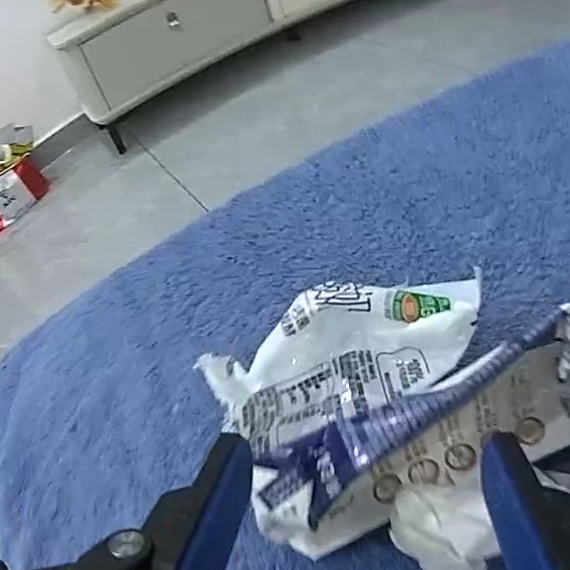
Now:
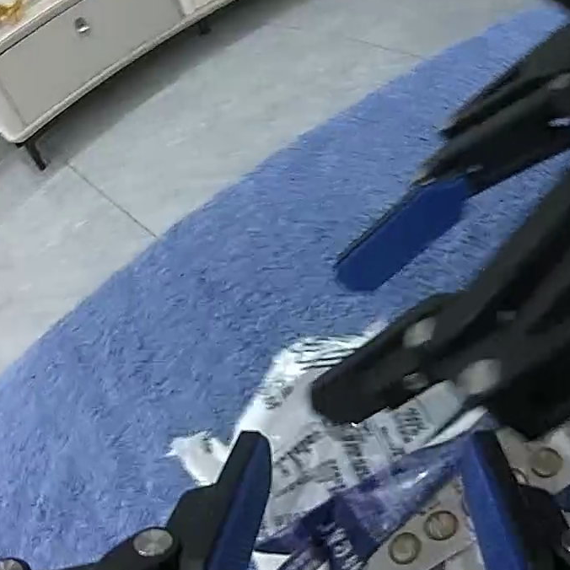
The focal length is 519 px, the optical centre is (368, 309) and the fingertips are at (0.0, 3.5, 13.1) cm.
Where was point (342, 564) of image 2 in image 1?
[325, 487]
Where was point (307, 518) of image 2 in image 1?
[302, 442]
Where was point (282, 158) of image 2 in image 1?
[340, 147]
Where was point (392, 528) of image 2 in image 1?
[373, 459]
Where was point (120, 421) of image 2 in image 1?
[161, 353]
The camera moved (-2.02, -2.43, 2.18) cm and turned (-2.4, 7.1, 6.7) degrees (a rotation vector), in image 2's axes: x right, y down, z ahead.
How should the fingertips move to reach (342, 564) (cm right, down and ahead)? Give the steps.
In image 1: (325, 487)
Lens distortion: too large to triangulate
Estimated depth ≈ 12.8 cm
Right of the camera ≈ -0.7 cm
Down from the camera ≈ 6.9 cm
From the fingertips = (right, down, depth) − fingertips = (-0.7, 6.9, 12.8) − (0.0, 3.5, 13.1) = (-0.7, 3.4, -0.3) cm
Would the fingertips close on that exact spot? no
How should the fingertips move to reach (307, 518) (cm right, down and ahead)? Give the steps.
In image 1: (302, 442)
Lens distortion: too large to triangulate
Estimated depth ≈ 13.2 cm
Right of the camera ≈ -1.6 cm
Down from the camera ≈ 5.7 cm
From the fingertips = (right, down, depth) − fingertips = (-1.6, 5.7, 13.2) − (0.0, 3.5, 13.1) = (-1.6, 2.2, 0.1) cm
Would the fingertips close on that exact spot? no
